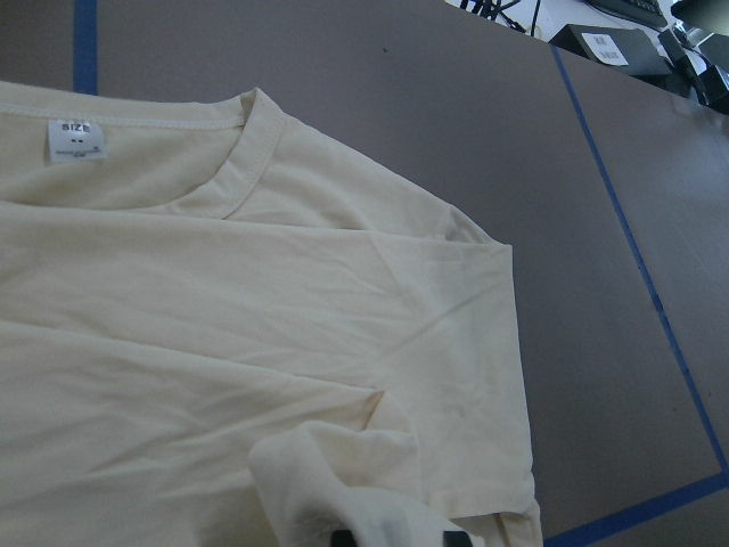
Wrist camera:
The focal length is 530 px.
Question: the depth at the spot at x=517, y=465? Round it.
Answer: 25 cm.

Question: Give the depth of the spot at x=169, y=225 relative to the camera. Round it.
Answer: 23 cm.

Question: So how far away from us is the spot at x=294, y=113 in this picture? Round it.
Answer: 30 cm.

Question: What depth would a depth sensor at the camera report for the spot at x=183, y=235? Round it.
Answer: 23 cm.

